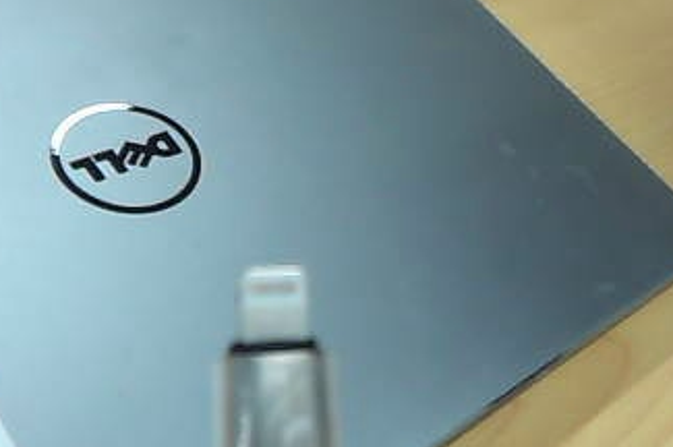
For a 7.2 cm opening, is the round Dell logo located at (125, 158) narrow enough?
Yes.

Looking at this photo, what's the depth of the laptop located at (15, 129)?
Measured from the camera, the laptop located at (15, 129) is 25.6 cm away.

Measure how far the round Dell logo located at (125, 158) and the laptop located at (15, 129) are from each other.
The direct distance between the round Dell logo located at (125, 158) and the laptop located at (15, 129) works out to 3.0 cm.

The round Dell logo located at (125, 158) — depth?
The depth of the round Dell logo located at (125, 158) is 26.1 cm.

